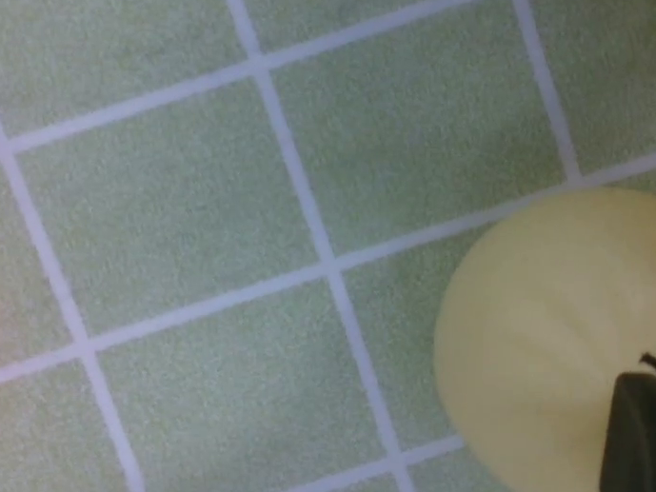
The point at 268,138 has a depth from the camera of 6.2 inches.
The camera is separated from the point at 168,50 by 6.1 inches.
The point at 131,297 is at a depth of 6.4 inches.
From the viewpoint of this photo, the point at 643,103 is 6.0 inches away.
The point at 419,409 sits 6.4 inches from the camera.
The straight-line distance between the point at 643,103 and the point at 419,409 is 2.8 inches.
